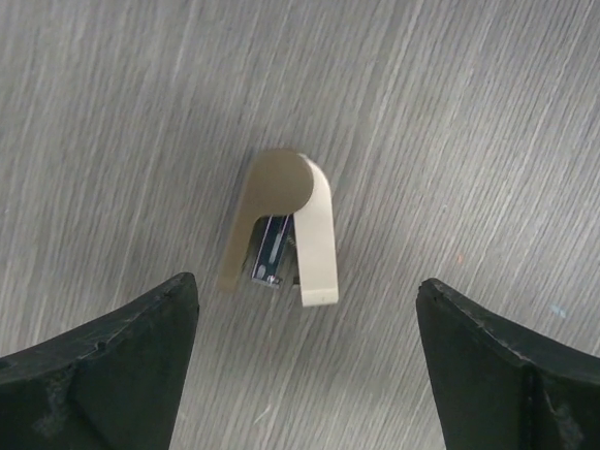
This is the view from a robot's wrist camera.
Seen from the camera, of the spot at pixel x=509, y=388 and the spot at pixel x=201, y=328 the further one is the spot at pixel x=201, y=328.
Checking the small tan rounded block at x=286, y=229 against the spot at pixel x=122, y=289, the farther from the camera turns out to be the spot at pixel x=122, y=289.
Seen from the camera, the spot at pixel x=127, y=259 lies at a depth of 20.9 cm.
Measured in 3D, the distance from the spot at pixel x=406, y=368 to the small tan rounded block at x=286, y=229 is 9.2 cm.
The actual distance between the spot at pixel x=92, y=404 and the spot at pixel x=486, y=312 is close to 8.8 cm.
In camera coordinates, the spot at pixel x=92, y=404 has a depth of 8.0 cm.
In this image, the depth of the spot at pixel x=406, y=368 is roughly 21.1 cm.
